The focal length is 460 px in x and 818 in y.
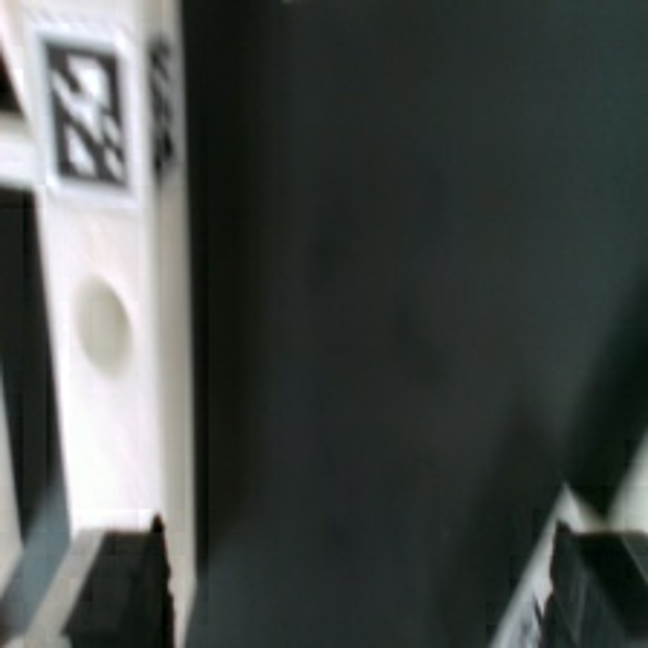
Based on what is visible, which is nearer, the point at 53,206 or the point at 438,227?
the point at 53,206

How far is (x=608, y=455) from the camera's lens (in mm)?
172

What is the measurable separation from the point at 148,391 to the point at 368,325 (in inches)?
2.88

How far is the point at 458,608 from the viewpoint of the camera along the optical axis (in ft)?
0.621

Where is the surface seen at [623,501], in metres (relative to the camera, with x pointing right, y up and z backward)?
(0.112, -0.039, -0.174)

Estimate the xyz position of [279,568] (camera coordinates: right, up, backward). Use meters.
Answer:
(-0.020, -0.057, -0.187)

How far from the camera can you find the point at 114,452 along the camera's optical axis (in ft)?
0.448

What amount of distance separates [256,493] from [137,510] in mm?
49

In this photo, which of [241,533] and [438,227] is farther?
[241,533]

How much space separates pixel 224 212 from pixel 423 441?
8.7 centimetres

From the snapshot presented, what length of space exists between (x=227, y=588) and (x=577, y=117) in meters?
0.162

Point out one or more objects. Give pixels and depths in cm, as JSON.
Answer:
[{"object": "tagged white bar", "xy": [102, 319], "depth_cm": 12.7}]

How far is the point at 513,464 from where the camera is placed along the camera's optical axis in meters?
0.173

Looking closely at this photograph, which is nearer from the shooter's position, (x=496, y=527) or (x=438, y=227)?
(x=438, y=227)

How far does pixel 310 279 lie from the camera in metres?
0.158

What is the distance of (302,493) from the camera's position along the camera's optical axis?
0.585 feet

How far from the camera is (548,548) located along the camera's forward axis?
181 millimetres

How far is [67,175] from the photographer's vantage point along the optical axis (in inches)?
4.65
